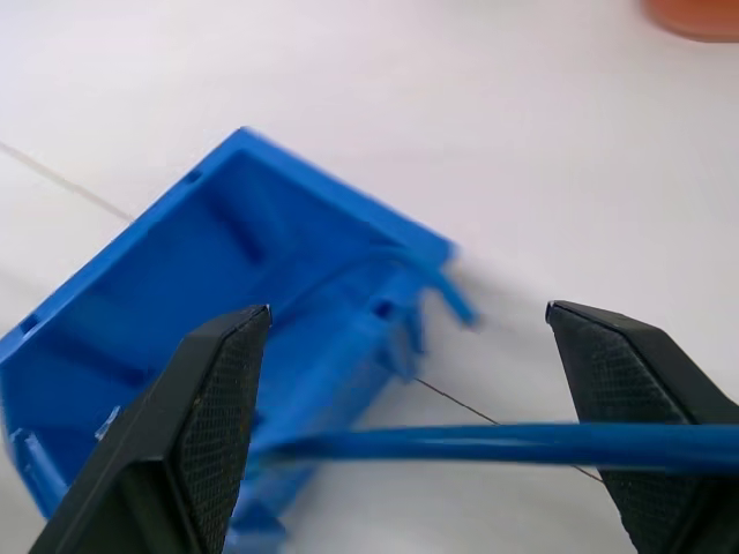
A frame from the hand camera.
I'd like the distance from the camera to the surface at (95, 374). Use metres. 0.196
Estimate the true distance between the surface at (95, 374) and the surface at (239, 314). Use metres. 0.140
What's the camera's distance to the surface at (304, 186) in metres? 0.174
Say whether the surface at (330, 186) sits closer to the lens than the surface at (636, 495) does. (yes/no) no
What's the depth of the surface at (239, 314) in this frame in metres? 0.095
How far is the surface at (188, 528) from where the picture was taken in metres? 0.061
